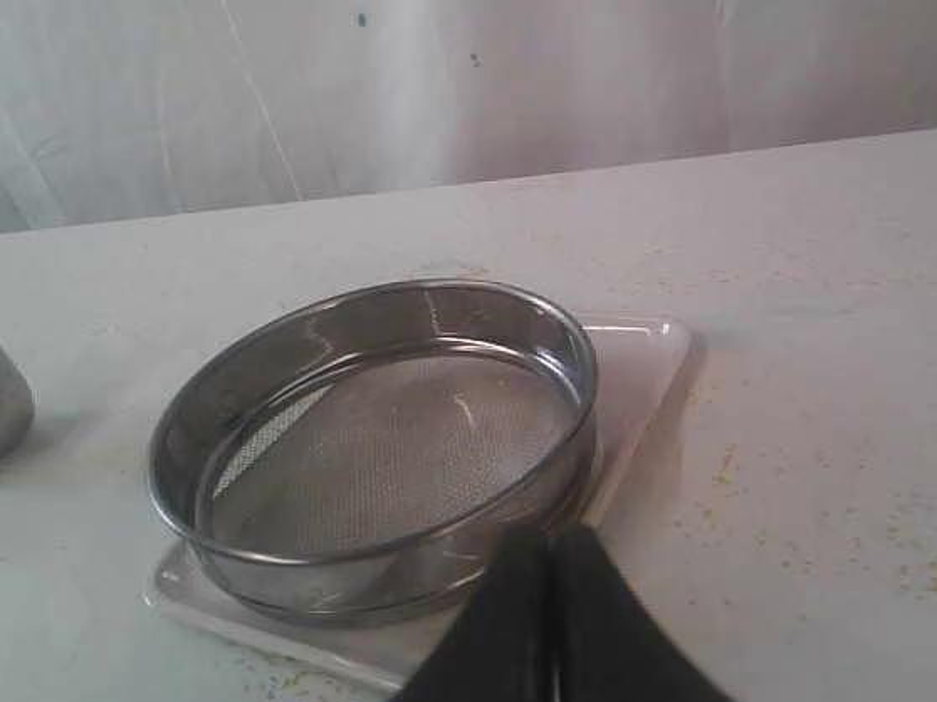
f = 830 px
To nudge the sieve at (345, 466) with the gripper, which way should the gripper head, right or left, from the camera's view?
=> left
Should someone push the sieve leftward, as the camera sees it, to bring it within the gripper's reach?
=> no
